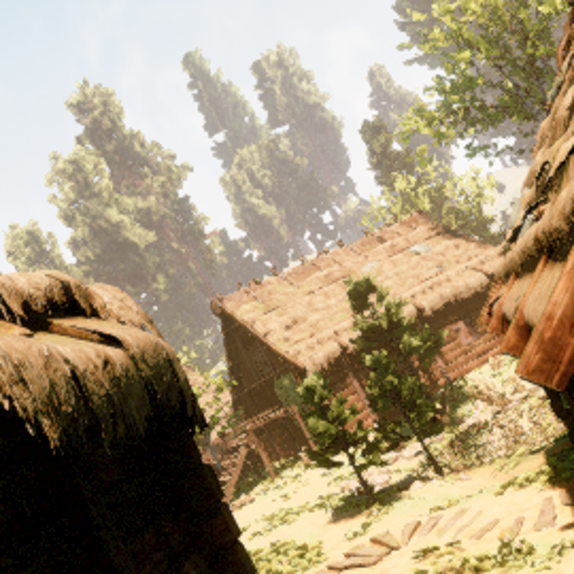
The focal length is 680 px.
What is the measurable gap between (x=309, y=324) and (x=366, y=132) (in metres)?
46.5

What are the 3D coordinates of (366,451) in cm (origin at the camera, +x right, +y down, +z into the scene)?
(187, 408, 1694)

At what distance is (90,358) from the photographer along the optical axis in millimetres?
3502

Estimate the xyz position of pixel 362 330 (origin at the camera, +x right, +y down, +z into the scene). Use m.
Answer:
(2.78, 1.75, 26.84)

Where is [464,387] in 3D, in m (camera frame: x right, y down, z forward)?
(6.97, 4.13, 28.27)

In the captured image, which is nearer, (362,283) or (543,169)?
(543,169)

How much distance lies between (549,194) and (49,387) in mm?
8032

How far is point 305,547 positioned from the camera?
15.8 meters

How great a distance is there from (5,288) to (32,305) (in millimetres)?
328

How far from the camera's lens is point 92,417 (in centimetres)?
491

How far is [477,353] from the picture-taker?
3039 cm

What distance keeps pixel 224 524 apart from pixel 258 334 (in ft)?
75.3

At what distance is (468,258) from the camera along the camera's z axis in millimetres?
32725

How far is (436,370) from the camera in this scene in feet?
96.4

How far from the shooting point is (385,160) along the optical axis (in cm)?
6970

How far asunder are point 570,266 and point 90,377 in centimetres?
286

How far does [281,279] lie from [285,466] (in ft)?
28.7

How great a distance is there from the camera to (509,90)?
35.6 m

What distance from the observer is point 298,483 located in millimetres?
24273
